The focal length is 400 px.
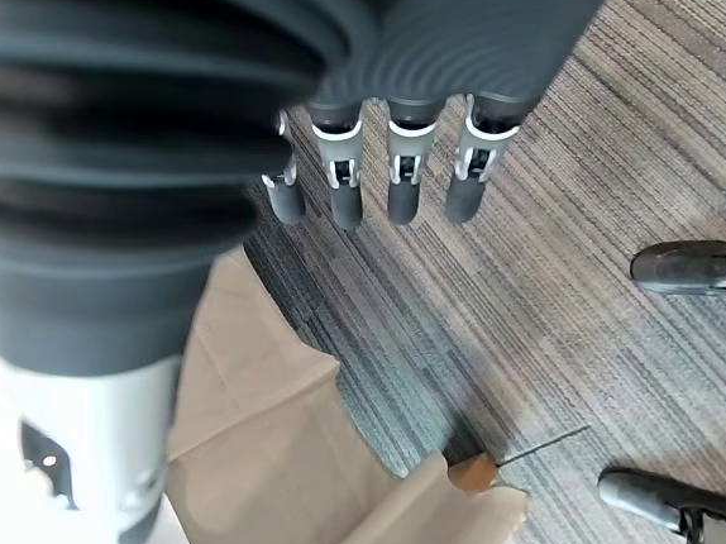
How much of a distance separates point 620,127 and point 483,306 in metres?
0.294

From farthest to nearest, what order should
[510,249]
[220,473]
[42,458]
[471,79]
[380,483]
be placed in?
1. [510,249]
2. [380,483]
3. [220,473]
4. [471,79]
5. [42,458]

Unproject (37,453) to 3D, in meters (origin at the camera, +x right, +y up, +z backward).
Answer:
(-0.054, -0.030, -0.063)

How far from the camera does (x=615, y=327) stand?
0.552m

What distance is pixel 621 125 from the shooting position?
21.07 inches

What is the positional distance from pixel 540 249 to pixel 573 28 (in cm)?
55.2

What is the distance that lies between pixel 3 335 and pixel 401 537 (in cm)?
48.3

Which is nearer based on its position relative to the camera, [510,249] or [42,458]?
[42,458]

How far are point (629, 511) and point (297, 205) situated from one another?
2.117ft

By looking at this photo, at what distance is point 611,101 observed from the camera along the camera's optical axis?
1.770 feet

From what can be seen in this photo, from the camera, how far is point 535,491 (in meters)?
0.604

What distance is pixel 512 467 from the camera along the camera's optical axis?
2.029 feet

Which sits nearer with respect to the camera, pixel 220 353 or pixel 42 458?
pixel 42 458

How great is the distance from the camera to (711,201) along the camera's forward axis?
49.2 cm

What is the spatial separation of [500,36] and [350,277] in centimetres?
68.5

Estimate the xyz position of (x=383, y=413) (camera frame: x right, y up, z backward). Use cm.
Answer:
(4.0, -26.9, -74.8)

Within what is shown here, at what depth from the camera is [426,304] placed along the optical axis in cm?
67.8

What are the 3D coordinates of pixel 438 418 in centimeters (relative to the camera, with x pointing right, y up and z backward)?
(13.0, -25.3, -68.5)

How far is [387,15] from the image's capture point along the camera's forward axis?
64 mm

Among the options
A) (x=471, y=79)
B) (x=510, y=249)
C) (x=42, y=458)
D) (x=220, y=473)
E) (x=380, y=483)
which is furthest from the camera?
(x=510, y=249)

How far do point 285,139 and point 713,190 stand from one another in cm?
60.1

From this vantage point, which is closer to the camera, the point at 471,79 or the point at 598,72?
the point at 471,79

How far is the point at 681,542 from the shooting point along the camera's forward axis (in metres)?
0.517
